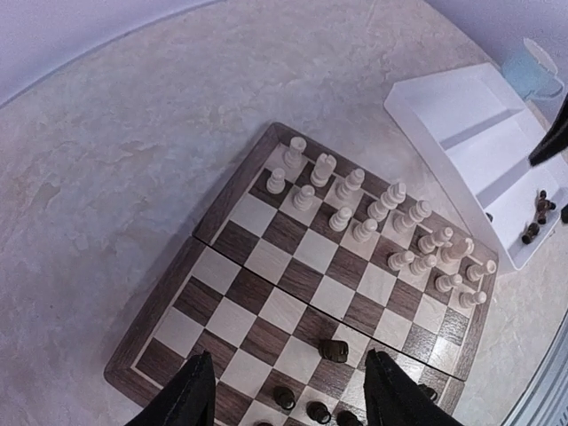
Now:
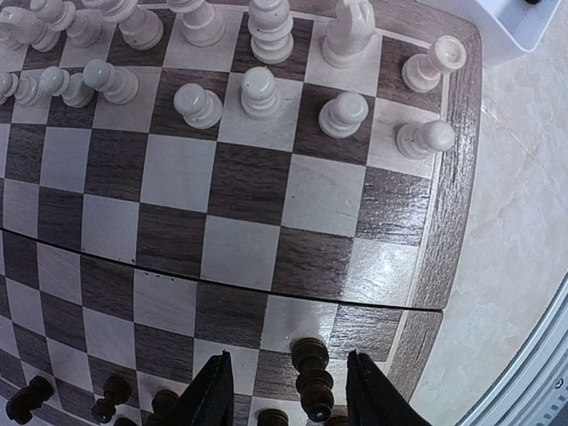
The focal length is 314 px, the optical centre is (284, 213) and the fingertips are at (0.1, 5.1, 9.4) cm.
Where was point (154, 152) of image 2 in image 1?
[369, 271]
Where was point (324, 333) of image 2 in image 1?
[416, 379]
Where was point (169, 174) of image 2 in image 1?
[374, 284]
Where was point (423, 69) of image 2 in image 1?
[477, 271]
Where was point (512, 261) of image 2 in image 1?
[493, 376]
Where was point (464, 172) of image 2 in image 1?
[482, 319]
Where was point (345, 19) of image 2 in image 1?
[463, 247]
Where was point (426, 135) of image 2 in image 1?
[476, 295]
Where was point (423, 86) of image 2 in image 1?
[474, 278]
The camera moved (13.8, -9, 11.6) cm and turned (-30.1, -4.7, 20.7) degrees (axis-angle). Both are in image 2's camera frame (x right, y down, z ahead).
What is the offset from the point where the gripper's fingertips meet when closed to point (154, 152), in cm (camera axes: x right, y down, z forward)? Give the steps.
In image 1: (369, 271)
Lens distortion: small
Without the rotation = (369, 271) rotated by (30.1, 4.7, -20.7) degrees = (389, 60)
Disparity in x = 389 - 154 = 235 px
Pixels from centre = 389 - 284 = 105 px
Depth = (focal length × move right - pixels from centre × move ahead) / disparity = (314 × 13.8 - 105 × 11.6) / 235 = (4333.2 - 1218) / 235 = 3115.2 / 235 = 13.3 cm
Right of the camera ≈ -5.9 cm
Down from the camera ≈ -2.8 cm
From the fingertips = (right, down, depth) - fingertips = (-5.9, -2.8, 13.3) - (0.1, 5.1, 9.4) = (-6.0, -7.9, 3.9) cm
Between the fingers? no
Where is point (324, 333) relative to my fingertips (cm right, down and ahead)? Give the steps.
In image 1: (416, 379)
Lens distortion: too large to triangulate
Depth ≈ 13.3 cm
Right of the camera ≈ 1.8 cm
Down from the camera ≈ 5.4 cm
From the fingertips = (right, down, depth) - fingertips = (1.8, 5.4, 13.3) - (0.1, 5.1, 9.4) = (1.7, 0.3, 3.9) cm
Between the fingers? no
